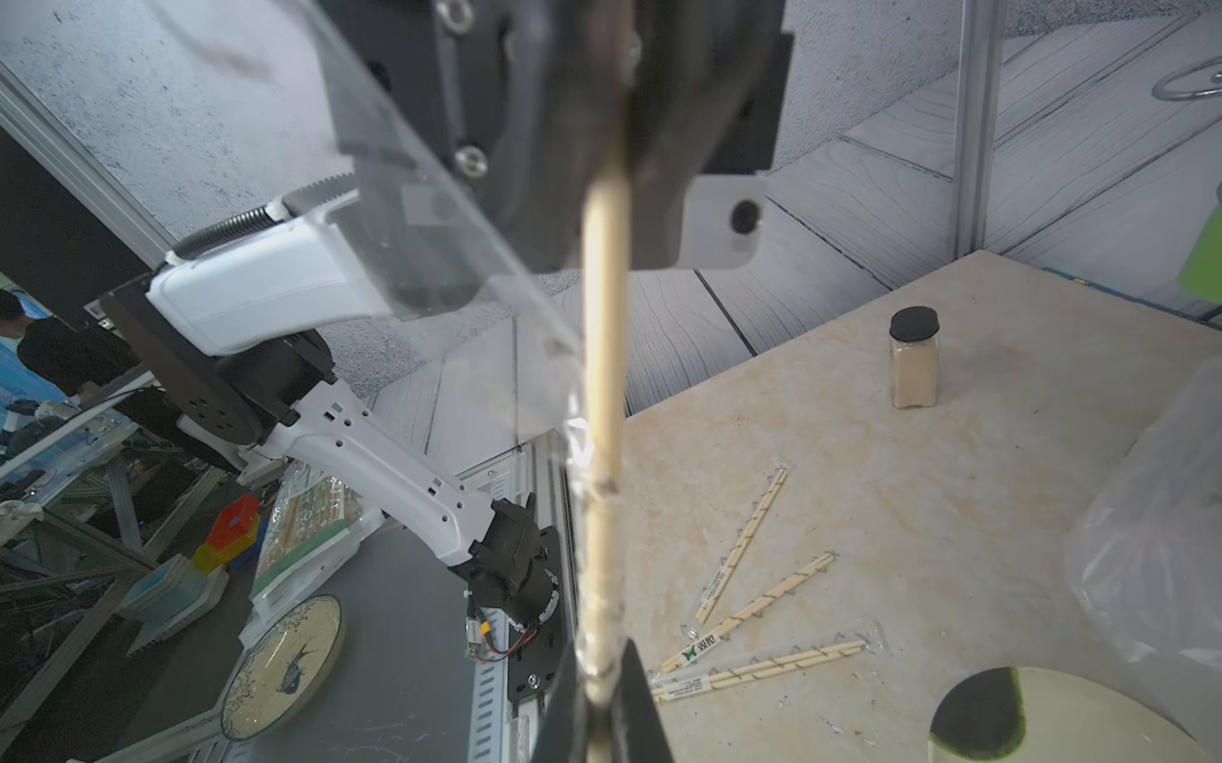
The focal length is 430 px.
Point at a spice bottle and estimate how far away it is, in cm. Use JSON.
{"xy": [914, 324], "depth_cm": 44.5}
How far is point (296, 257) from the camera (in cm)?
23.8
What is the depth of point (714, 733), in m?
0.358
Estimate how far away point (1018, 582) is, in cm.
34.4
